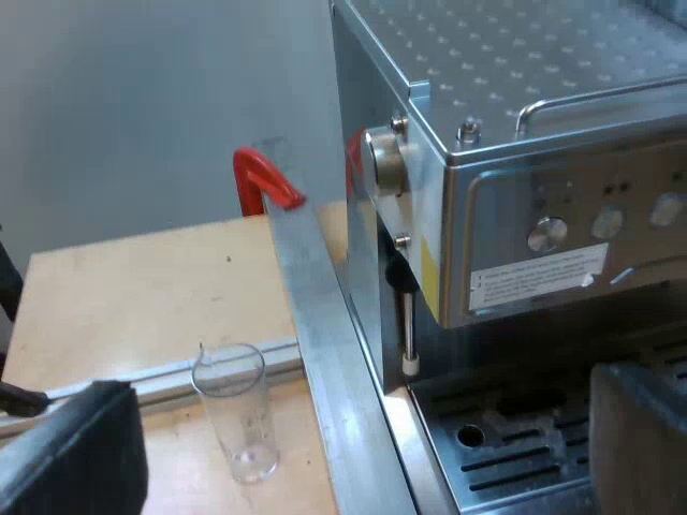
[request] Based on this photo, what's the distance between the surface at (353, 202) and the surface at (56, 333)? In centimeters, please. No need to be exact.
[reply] 36 cm
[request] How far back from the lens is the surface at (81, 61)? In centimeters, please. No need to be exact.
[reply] 106 cm
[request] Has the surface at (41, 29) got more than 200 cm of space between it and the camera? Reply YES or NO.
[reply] NO
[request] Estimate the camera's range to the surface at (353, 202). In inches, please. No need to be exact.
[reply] 20 in
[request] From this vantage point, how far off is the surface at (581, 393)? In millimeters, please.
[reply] 502 mm
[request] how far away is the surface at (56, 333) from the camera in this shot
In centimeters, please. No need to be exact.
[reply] 67 cm
